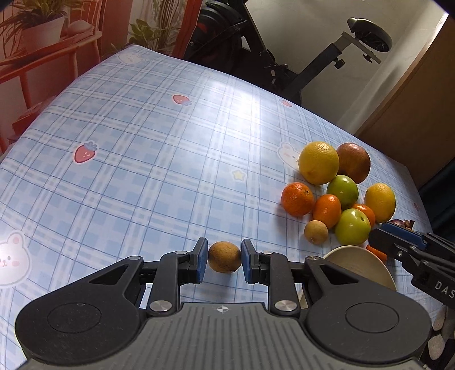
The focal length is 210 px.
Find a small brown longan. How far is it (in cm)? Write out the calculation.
Location: (224, 256)
Opposite edges: (224, 241), (224, 273)
Size in the image = 273 - 241 = 32 px
Actual size ~ 2.3 cm
Distance = focal length * actual size / size in the image = 210 * 2.3 / 32 = 15.1 cm
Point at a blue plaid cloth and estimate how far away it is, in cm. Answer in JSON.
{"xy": [142, 170], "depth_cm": 20.7}
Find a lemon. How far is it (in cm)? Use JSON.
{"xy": [380, 198], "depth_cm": 27.2}
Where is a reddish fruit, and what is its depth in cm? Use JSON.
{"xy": [354, 162], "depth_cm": 28.5}
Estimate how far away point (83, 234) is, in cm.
15.4
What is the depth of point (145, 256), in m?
0.166
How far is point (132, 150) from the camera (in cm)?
21.5
